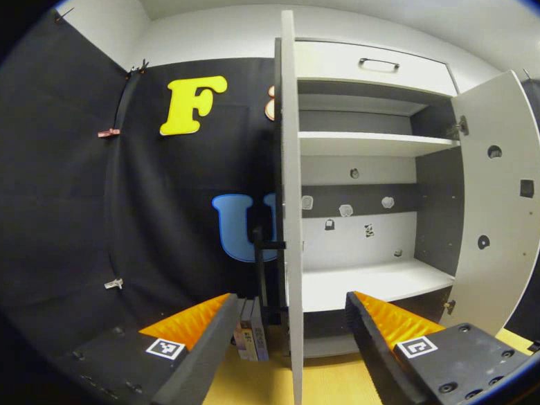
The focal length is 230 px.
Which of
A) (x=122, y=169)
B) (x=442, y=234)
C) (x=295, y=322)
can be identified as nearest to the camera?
(x=295, y=322)

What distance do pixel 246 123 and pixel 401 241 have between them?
82.2 centimetres

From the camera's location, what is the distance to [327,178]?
2.418 feet

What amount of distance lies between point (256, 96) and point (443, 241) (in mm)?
968

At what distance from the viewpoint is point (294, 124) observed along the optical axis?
0.665 feet

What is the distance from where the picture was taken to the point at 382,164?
70.9 centimetres

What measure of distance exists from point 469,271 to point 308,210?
568mm

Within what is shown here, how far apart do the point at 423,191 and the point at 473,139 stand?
0.33 metres

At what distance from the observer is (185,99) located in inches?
32.96

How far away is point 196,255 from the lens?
876 mm

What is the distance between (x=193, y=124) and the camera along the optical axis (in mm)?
846

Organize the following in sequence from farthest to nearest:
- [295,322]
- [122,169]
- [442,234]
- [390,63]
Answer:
[122,169] → [442,234] → [390,63] → [295,322]

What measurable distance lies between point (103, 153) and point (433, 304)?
1417mm

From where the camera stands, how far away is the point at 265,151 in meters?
0.87

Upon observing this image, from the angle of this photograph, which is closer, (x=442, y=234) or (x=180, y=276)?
(x=442, y=234)

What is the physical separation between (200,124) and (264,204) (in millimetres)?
469

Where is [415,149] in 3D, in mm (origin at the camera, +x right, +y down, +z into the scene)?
(434, -176, 543)

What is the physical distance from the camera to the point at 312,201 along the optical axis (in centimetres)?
75.1

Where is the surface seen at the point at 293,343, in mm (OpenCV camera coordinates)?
(25, 198, 221)

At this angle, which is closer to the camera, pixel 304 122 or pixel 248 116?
pixel 304 122

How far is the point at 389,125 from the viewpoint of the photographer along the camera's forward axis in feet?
2.25

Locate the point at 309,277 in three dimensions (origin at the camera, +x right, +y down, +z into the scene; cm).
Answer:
(12.6, 28.5, 69.5)

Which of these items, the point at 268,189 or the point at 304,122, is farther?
the point at 268,189
